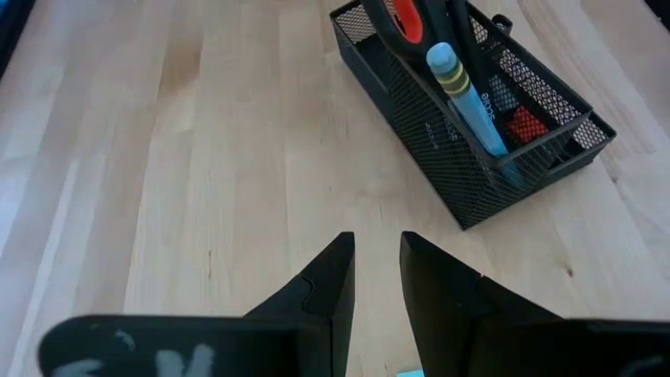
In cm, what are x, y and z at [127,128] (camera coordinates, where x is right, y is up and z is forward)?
(-21.9, 6.6, 34.9)

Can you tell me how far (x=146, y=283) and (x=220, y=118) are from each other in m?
0.161

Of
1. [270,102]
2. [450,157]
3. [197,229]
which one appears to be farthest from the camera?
[270,102]

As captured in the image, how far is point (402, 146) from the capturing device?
0.274 m

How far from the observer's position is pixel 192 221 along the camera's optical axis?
0.282m

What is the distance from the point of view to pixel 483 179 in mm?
180

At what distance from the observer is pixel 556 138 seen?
15.3cm

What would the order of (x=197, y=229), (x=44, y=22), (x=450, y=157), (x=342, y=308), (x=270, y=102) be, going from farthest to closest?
(x=44, y=22) > (x=270, y=102) > (x=197, y=229) > (x=450, y=157) > (x=342, y=308)

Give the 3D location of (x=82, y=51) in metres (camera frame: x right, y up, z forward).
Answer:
(-0.324, 0.178, 0.426)

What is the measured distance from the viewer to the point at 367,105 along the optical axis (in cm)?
30.0

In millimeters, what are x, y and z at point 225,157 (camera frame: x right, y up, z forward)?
(-101, 31, 306)

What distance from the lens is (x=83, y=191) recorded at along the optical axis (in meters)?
0.322

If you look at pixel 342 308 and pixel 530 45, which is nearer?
pixel 342 308

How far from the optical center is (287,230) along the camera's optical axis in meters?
0.262

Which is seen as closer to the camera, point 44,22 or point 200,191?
point 200,191

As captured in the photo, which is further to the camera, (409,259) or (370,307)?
(370,307)

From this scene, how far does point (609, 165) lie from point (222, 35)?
38.9 centimetres

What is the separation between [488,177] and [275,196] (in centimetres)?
16.5

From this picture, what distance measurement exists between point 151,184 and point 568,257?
0.336 meters

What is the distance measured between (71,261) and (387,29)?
314mm

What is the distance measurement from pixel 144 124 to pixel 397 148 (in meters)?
0.259

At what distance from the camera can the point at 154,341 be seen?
1.42 inches

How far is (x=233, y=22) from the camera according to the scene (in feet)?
1.281
